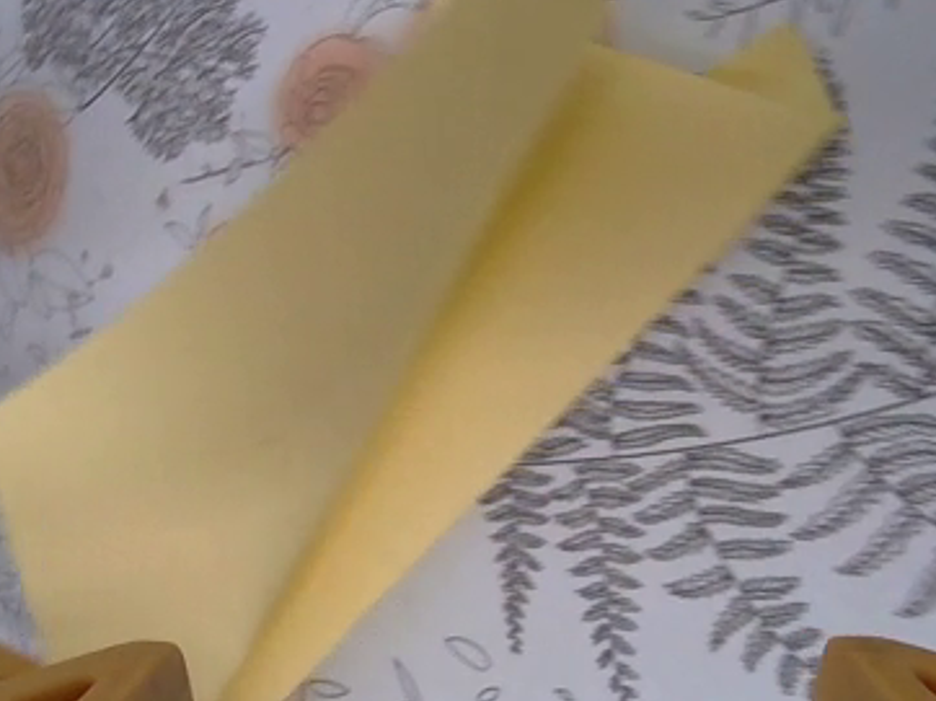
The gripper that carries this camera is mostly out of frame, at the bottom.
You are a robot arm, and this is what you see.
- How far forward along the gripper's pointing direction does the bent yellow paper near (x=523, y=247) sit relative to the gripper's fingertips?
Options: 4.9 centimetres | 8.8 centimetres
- 8.8 centimetres
